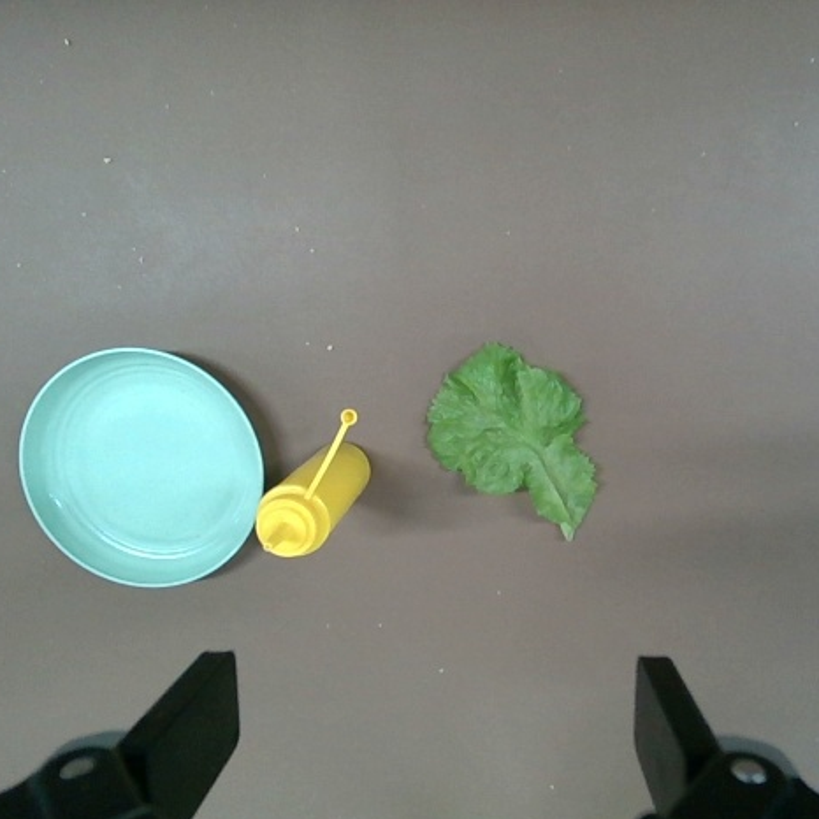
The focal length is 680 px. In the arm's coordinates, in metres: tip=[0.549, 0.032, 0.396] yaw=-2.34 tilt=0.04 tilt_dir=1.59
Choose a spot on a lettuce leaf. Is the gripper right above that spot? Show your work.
Lettuce leaf: pixel (505, 417)
Going straight down, the gripper lands at: (483, 430)
Offset right in the image ≈ 0.018 m
Offset up in the image ≈ 0.010 m
Image right, in the arm's axes = (cos(yaw), sin(yaw)) = (cos(-2.34), sin(-2.34)) = (-0.696, -0.718)
Image up, in the arm's axes = (-sin(yaw), cos(yaw)) = (0.718, -0.696)
Move = offset right · image right + offset up · image up = 0.018 · (-0.696, -0.718) + 0.010 · (0.718, -0.696) = (-0.005, -0.020) m
New position = tip + move = (0.549, 0.032) + (-0.005, -0.020) = (0.544, 0.012) m
Distance to move = √((-0.005)² + (-0.020)²) = 0.021 m
Lined up (within 0.02 m)? 0.021 ≥ 0.02, so no
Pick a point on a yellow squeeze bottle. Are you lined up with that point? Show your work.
Yellow squeeze bottle: pixel (310, 501)
Going straight down, the gripper lands at: (483, 430)
Offset right in the image ≈ -0.103 m
Offset up in the image ≈ -0.023 m
Image right, in the arm's axes = (cos(yaw), sin(yaw)) = (cos(-2.34), sin(-2.34)) = (-0.696, -0.718)
Image up, in the arm's axes = (-sin(yaw), cos(yaw)) = (0.718, -0.696)
Move = offset right · image right + offset up · image up = -0.103 · (-0.696, -0.718) + (-0.023) · (0.718, -0.696) = (0.055, 0.090) m
New position = tip + move = (0.549, 0.032) + (0.055, 0.090) = (0.604, 0.122) m
Distance to move = √(0.055² + 0.090²) = 0.105 m
Lined up (within 0.02 m)? 0.105 ≥ 0.02, so no
